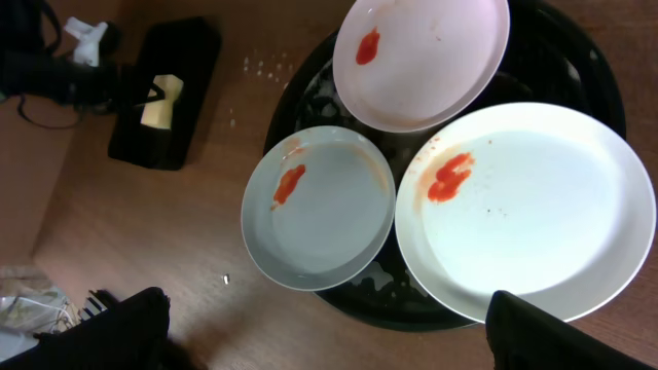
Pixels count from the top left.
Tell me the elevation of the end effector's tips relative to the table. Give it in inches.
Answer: 9.9
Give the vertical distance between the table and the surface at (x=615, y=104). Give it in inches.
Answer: 0.8
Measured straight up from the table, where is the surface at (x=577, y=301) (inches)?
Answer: 1.0
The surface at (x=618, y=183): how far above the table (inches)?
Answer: 1.0
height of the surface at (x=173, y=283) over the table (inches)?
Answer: 0.0
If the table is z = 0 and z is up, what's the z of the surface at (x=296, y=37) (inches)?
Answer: 0.0
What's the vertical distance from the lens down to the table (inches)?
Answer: 13.3
